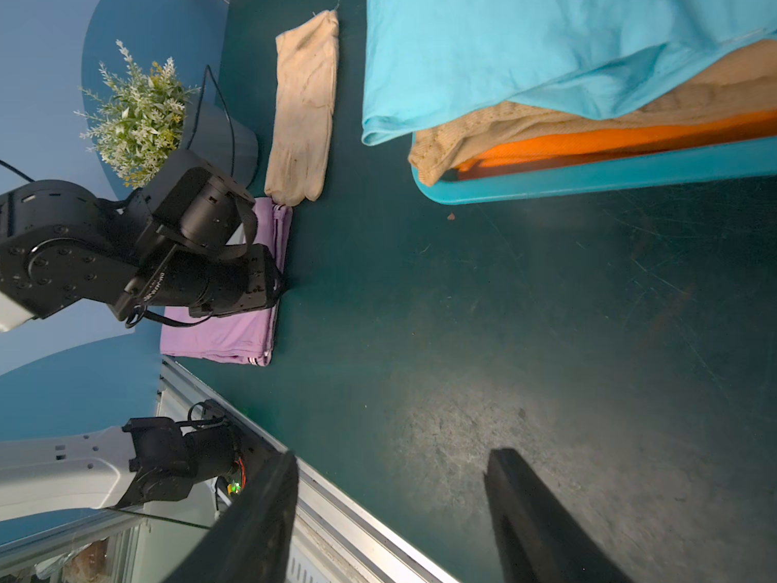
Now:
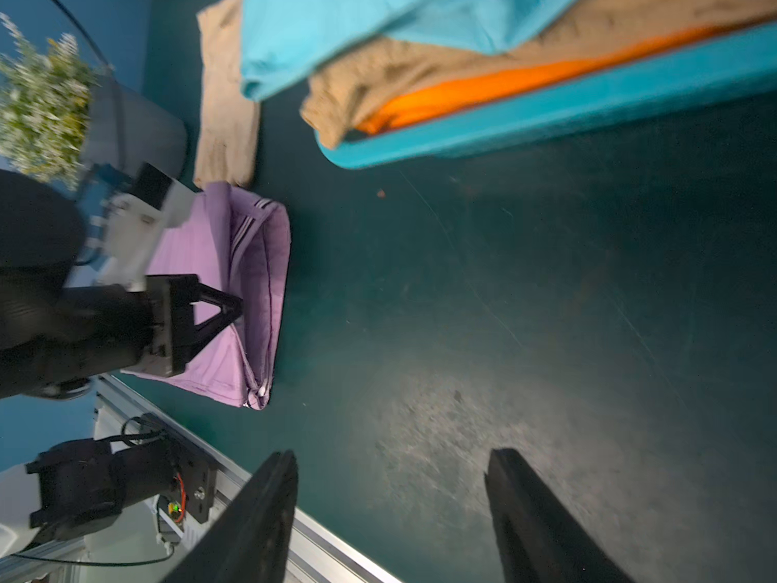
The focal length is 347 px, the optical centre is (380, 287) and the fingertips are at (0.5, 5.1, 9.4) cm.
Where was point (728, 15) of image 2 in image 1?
out of view
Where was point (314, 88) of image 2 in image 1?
[423, 136]
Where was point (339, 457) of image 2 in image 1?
[399, 458]
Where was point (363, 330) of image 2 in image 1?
[428, 342]
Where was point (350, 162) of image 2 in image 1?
[446, 199]
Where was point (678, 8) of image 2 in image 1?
out of view
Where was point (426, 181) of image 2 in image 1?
[498, 210]
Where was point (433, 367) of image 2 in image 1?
[498, 383]
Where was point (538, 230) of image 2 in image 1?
[611, 265]
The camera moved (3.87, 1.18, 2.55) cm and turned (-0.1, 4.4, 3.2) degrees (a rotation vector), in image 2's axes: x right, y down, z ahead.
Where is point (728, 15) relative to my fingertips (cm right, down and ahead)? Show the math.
Same point in image 1: out of view, so can't triangulate
Depth ≈ 12.1 cm
Right of the camera ≈ 12.2 cm
Down from the camera ≈ -8.9 cm
Offset = (right, down, depth) - fingertips = (12.2, -8.9, 12.1) - (0.5, 5.1, 9.4) = (11.7, -14.0, 2.7) cm
Would closing now pinch that exact spot? no
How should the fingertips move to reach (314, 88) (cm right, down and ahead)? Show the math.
Same point in image 1: (423, 136)
Lens distortion: small
Without the rotation = (423, 136) rotated by (0.1, -4.4, -3.2) degrees = (388, 135)
Shift in x = 388 - 314 = 74 px
Pixels from centre = 388 - 380 = 8 px
Depth = (focal length * move right - pixels from centre * move ahead) / shift = (347 * 3.87 - 8 * 2.55) / 74 = (1342.89 - 20.4) / 74 = 1322.49 / 74 = 17.9 cm
Right of the camera ≈ -3.4 cm
Down from the camera ≈ -9.6 cm
Offset = (right, down, depth) - fingertips = (-3.4, -9.6, 17.9) - (0.5, 5.1, 9.4) = (-3.9, -14.7, 8.5) cm
Would closing now pinch that exact spot? no
